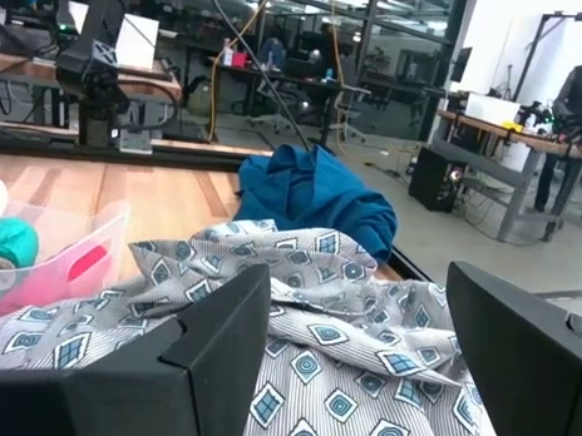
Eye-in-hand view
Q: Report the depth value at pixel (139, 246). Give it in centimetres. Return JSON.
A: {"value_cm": 33.6}
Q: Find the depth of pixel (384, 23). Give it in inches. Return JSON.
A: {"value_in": 159.4}
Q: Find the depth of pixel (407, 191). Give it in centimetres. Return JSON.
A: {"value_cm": 357.1}
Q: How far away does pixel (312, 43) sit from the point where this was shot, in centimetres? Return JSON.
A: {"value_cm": 366.6}
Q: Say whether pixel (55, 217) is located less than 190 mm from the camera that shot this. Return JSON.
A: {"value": false}
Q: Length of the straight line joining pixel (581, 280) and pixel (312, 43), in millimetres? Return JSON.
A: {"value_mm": 2865}
